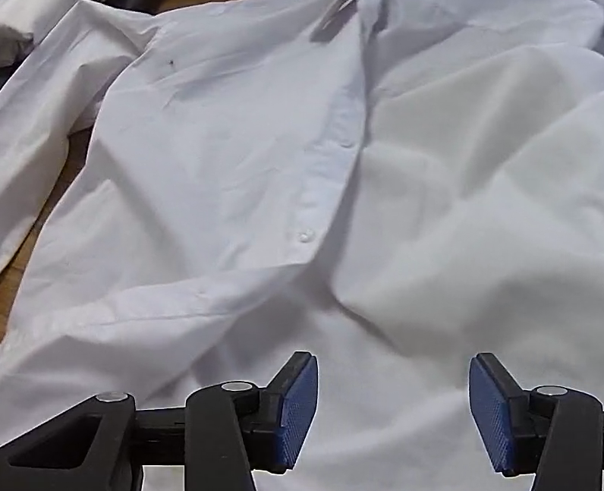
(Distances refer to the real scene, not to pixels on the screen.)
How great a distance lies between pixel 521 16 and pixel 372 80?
14.7 cm

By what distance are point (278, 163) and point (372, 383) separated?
0.166m

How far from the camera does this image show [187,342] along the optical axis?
0.332 m

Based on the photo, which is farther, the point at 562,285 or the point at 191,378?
the point at 191,378

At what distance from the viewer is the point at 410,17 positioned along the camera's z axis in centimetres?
42.1

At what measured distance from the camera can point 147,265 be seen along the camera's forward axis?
394 millimetres

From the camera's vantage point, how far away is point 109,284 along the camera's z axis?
39.2 cm

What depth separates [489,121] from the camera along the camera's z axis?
34.0cm

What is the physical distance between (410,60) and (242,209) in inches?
6.48

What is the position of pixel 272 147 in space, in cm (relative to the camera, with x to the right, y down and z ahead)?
(-2.2, -7.0, 40.6)

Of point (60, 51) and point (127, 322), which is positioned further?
point (60, 51)

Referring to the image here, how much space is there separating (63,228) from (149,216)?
0.277 feet

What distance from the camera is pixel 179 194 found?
0.400 meters

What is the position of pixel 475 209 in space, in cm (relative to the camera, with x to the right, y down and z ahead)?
(9.9, -2.0, 31.4)

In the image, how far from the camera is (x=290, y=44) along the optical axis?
46.2 cm

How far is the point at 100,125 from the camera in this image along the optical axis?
0.425 m

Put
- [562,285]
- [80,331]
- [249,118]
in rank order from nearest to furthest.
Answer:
[562,285], [80,331], [249,118]

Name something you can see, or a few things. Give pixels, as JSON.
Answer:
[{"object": "white shirt", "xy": [479, 185]}]
